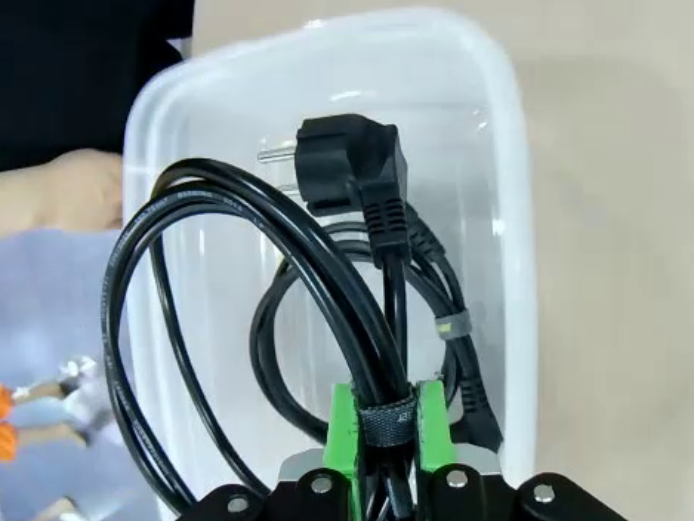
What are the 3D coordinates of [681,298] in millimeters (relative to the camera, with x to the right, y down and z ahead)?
(189, 20, 263)

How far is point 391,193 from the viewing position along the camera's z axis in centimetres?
16.7

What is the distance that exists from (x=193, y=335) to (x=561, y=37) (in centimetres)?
28.8

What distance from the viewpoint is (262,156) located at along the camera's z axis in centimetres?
35.5

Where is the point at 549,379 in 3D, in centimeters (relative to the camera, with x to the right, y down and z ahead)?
(12.1, 7.1, 30.1)

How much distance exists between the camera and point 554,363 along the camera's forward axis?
0.299 metres

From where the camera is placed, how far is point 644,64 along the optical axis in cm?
26.3

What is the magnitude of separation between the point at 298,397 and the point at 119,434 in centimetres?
181.9

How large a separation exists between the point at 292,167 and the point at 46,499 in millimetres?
2662

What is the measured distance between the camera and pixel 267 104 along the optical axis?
0.306 metres

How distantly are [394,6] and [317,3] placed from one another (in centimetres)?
6.0

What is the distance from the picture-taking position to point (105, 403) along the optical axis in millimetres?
1890

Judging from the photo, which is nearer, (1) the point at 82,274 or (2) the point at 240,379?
(2) the point at 240,379

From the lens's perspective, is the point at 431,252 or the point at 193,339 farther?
the point at 193,339

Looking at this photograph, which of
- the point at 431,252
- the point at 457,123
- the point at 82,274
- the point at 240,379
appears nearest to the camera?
the point at 431,252

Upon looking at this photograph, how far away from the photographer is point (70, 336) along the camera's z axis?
1.955 m

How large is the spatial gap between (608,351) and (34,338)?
7.817 ft

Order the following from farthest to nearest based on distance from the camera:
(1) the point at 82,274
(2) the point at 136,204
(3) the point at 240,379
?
(1) the point at 82,274 > (3) the point at 240,379 > (2) the point at 136,204

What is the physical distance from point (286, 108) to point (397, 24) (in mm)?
121

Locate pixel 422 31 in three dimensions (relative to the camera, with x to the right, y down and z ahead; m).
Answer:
(0.030, -0.096, 0.209)

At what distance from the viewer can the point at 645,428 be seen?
0.902 ft

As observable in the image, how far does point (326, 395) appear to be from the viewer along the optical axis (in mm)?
360

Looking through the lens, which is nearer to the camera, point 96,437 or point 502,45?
point 502,45
